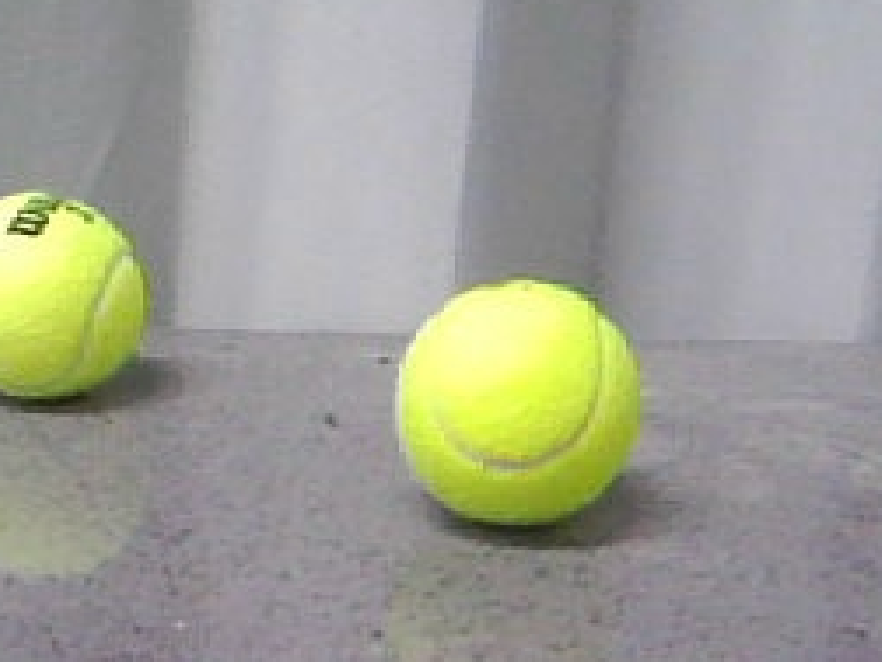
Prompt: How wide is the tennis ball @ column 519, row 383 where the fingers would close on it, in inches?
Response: 2.5 in

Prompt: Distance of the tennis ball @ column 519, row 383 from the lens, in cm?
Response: 44.7 cm

